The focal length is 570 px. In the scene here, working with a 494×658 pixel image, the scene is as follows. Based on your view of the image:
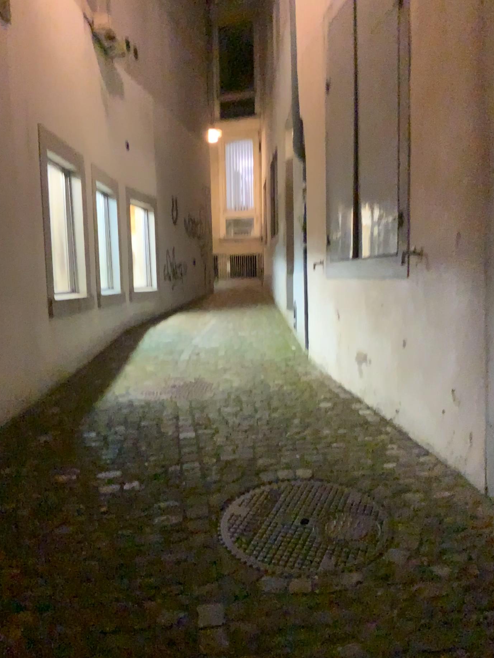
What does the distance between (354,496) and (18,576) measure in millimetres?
1408

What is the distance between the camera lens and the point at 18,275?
3747 millimetres

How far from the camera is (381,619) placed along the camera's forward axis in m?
1.77

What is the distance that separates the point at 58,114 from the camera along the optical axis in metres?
4.59

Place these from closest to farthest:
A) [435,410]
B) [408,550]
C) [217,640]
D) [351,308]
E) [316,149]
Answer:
[217,640] < [408,550] < [435,410] < [351,308] < [316,149]

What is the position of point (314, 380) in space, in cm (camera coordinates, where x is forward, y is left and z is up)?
(449, -53, -41)

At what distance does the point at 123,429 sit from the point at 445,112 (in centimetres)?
251

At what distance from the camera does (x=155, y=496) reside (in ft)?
8.64

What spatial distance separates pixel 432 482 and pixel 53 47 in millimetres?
4245

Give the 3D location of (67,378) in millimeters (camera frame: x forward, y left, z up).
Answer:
(4688, 1488, -406)

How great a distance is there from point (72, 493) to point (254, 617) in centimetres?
123

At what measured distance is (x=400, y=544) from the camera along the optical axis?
2175 millimetres

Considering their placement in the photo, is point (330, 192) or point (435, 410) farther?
point (330, 192)

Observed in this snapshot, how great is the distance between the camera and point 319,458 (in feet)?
9.70

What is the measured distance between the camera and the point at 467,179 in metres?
2.48

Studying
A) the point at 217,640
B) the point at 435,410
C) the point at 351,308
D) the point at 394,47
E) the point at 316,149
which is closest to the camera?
the point at 217,640

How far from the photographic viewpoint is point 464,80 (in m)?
2.45

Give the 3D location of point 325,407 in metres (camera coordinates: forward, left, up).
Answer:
(3.80, -0.52, -0.53)

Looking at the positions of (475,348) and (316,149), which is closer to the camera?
(475,348)

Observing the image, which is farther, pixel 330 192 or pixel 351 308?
pixel 330 192

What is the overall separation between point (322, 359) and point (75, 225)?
2.40 meters

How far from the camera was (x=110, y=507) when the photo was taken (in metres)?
2.55

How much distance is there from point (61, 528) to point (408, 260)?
2186mm
